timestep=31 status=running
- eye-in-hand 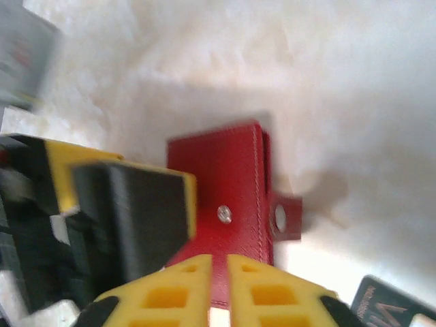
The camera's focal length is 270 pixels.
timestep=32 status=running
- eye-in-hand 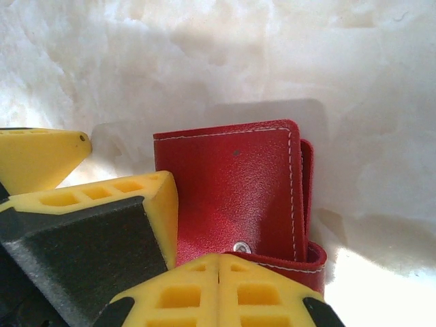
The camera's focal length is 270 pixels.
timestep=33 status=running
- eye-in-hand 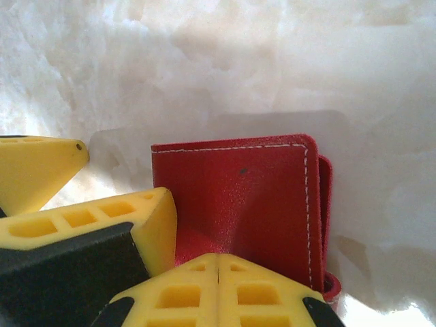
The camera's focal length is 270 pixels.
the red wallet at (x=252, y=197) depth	91 millimeters
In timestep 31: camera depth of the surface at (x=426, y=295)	111 millimeters
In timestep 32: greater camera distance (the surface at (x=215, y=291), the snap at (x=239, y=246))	the snap at (x=239, y=246)
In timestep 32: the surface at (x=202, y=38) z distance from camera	121 millimeters
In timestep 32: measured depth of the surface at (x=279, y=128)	96 millimeters
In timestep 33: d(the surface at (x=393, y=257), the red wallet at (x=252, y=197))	46 millimeters
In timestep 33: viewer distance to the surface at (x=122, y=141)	152 millimeters
